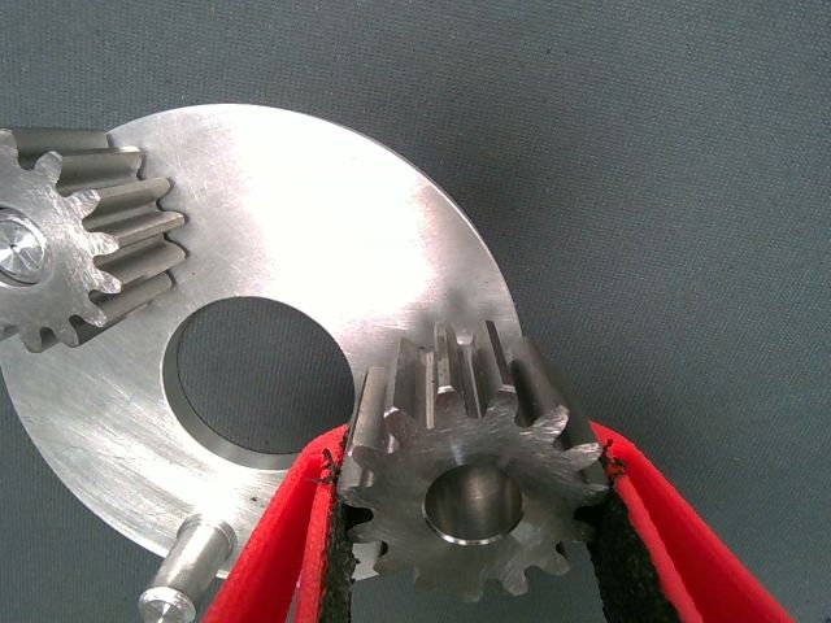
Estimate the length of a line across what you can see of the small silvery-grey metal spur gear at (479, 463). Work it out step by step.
Real size ≈ 3.9 cm
Edge pixels: (352, 423), (598, 500)
Size in pixels = √((598 − 352)² + (500 − 423)²) = 258 px
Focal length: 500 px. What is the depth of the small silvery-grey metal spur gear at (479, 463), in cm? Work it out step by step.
Depth = focal length × real size ÷ size in pixels = 500 × 3.9 ÷ 258 = 7.6 cm
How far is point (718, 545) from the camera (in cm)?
6.3
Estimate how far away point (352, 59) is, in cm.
10.8
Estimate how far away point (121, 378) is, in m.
0.129
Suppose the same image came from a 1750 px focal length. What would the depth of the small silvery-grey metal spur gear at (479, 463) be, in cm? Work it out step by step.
Depth = focal length × real size ÷ size in pixels = 1750 × 3.9 ÷ 258 = 26.5 cm
